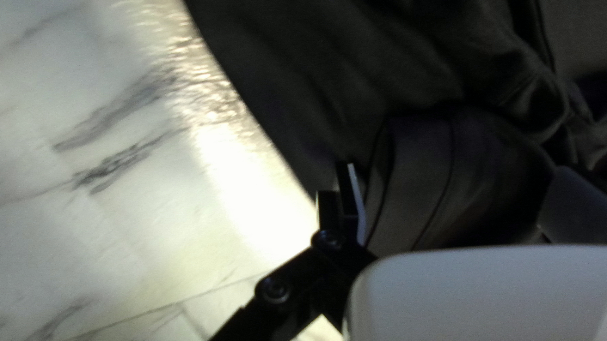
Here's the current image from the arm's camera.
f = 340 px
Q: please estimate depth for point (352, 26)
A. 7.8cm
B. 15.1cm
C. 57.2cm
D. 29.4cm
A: B. 15.1cm
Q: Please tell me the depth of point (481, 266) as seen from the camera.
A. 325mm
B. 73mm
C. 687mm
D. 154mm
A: B. 73mm
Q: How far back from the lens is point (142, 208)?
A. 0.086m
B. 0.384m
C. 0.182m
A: C. 0.182m
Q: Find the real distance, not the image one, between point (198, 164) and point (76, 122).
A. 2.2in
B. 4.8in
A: A. 2.2in
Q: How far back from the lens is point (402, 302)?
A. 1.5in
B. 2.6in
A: B. 2.6in
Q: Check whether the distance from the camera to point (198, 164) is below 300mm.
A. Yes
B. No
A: A. Yes
